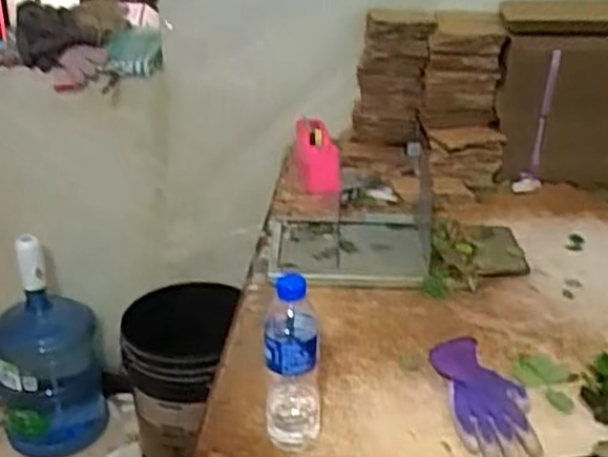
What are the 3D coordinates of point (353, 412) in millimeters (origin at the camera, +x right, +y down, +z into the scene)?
(61, 227, 948)

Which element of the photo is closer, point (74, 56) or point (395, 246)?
point (395, 246)

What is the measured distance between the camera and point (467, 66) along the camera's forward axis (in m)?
1.480

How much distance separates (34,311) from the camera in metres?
1.817

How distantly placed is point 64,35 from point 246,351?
3.260 ft

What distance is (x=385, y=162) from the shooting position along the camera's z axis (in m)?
1.555

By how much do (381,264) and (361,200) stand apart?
222mm

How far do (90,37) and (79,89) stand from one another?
0.390 ft

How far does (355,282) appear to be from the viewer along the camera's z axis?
1.179 metres

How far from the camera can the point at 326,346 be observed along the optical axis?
3.390 ft

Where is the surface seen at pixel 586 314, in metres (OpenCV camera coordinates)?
(0.417, 0.127, 1.128)

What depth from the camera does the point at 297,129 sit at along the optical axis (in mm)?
1583

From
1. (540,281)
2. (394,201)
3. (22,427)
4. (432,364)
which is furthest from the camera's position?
(22,427)

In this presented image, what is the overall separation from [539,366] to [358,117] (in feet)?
2.333

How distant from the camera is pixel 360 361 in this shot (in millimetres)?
1022

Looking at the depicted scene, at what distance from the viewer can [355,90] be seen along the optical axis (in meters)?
1.568

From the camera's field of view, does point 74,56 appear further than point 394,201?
Yes

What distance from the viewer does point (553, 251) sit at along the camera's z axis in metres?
1.292

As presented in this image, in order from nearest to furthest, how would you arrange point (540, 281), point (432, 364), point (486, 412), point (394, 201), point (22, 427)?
point (486, 412), point (432, 364), point (540, 281), point (394, 201), point (22, 427)

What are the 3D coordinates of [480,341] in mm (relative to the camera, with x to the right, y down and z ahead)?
(246, 158, 1066)

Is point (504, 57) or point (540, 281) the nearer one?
point (540, 281)

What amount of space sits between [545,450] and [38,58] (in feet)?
4.398

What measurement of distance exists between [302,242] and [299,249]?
17mm
